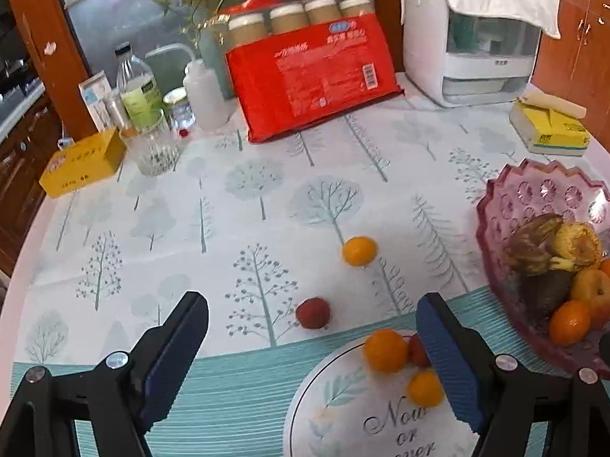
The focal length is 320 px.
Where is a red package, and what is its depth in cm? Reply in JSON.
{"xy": [316, 79], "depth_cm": 45.8}
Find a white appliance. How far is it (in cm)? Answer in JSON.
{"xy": [470, 35], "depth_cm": 41.0}
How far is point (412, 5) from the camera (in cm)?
44.4
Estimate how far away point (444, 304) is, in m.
0.100
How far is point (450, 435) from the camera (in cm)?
20.8
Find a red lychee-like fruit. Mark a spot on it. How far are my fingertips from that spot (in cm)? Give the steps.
Where the fingertips would meet: at (307, 296), depth: about 13.1 cm
Red lychee-like fruit: at (311, 313), depth: about 27.9 cm
Forward = object depth - fingertip depth = 27.9 - 13.1 = 14.8 cm
Right of the fingertips: about 0.4 cm
Down from the fingertips: about 5.6 cm
Straight-line distance = sqrt(forward^2 + right^2 + down^2) = sqrt(14.8^2 + 0.4^2 + 5.6^2) = 15.8 cm
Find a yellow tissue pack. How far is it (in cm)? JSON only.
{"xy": [550, 125], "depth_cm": 39.1}
